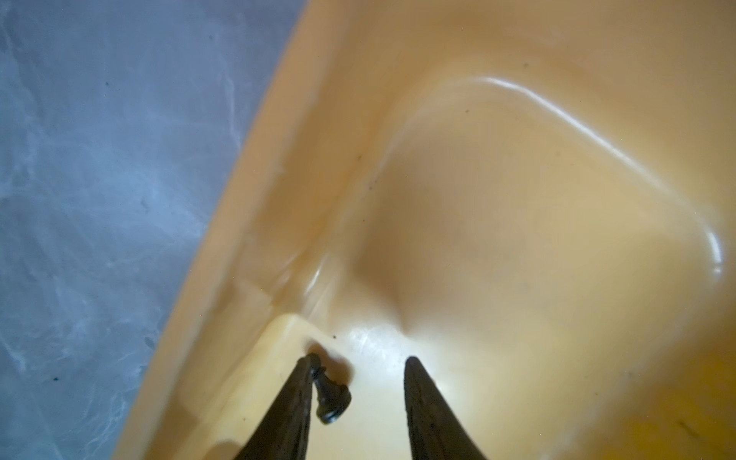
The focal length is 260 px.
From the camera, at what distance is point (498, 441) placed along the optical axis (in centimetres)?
12.1

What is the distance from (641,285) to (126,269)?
21.2cm

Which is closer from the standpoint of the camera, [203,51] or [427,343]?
[203,51]

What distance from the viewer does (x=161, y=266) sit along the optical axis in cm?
11.1

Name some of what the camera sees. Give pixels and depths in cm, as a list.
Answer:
- black pawn (330, 393): 11.2 cm

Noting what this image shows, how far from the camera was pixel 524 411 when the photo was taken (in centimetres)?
11.6

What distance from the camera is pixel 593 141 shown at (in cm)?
8.9

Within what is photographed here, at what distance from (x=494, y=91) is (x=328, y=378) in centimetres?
12.6

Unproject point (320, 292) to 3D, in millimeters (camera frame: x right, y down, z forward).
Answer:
(-16, 26, 107)

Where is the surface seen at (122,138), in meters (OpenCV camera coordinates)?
(-0.092, -0.031, 0.100)

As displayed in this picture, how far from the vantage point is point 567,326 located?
0.347 ft

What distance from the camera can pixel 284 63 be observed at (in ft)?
0.292

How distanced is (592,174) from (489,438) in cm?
11.6

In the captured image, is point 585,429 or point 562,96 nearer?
point 562,96

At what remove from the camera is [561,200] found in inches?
3.71

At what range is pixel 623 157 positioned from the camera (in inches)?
3.55

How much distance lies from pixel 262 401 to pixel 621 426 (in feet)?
0.533
